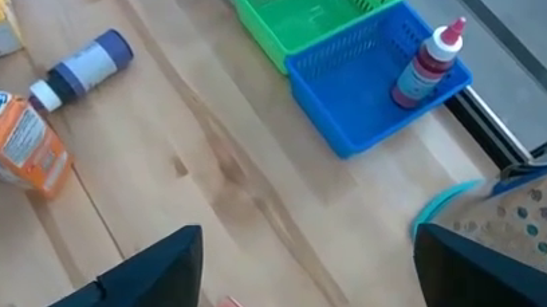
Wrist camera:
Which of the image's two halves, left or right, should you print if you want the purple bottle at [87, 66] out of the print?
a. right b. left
a

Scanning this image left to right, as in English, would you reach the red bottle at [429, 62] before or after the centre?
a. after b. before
a

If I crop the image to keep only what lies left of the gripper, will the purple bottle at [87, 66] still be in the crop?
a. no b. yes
b

